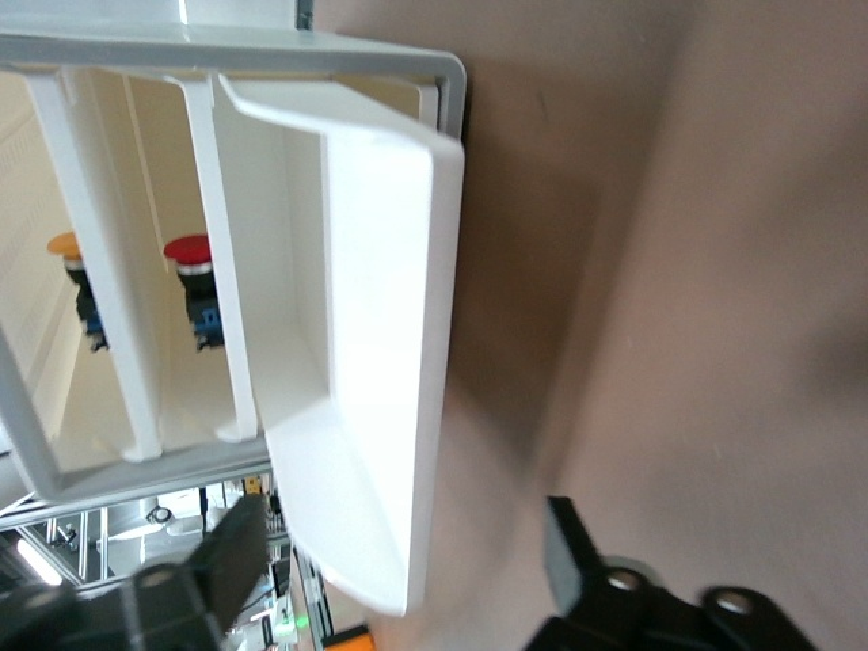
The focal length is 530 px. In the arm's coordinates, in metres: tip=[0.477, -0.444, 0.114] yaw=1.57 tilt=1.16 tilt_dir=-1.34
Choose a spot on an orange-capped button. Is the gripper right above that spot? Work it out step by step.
Orange-capped button: pixel (71, 263)
Where the gripper would land: (678, 445)
Offset right in the picture ≈ -0.270 m
Offset up in the picture ≈ 0.055 m
Picture right, in the arm's axes = (cos(yaw), sin(yaw)) = (cos(1.57), sin(1.57)) = (0.001, 1.000)
Picture up, in the arm's axes = (-sin(yaw), cos(yaw)) = (-1.000, 0.001)
Move = offset right * picture right + offset up * picture up = -0.270 * (0.001, 1.000) + 0.055 * (-1.000, 0.001) = (-0.055, -0.270) m
Goal = tip + move = (0.477, -0.444) + (-0.055, -0.270) = (0.422, -0.714) m
Distance to move = sqrt((-0.055)^2 + (-0.270)^2) = 0.276 m
Lined up (within 0.02 m)? 0.276 >= 0.02, so no
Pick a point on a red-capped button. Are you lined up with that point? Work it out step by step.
Red-capped button: pixel (191, 271)
Where the gripper would land: (678, 445)
Offset right in the picture ≈ -0.252 m
Offset up in the picture ≈ 0.046 m
Picture right, in the arm's axes = (cos(yaw), sin(yaw)) = (cos(1.57), sin(1.57)) = (0.001, 1.000)
Picture up, in the arm's axes = (-sin(yaw), cos(yaw)) = (-1.000, 0.001)
Move = offset right * picture right + offset up * picture up = -0.252 * (0.001, 1.000) + 0.046 * (-1.000, 0.001) = (-0.046, -0.252) m
Goal = tip + move = (0.477, -0.444) + (-0.046, -0.252) = (0.431, -0.696) m
Distance to move = sqrt((-0.046)^2 + (-0.252)^2) = 0.256 m
Lined up (within 0.02 m)? 0.256 >= 0.02, so no
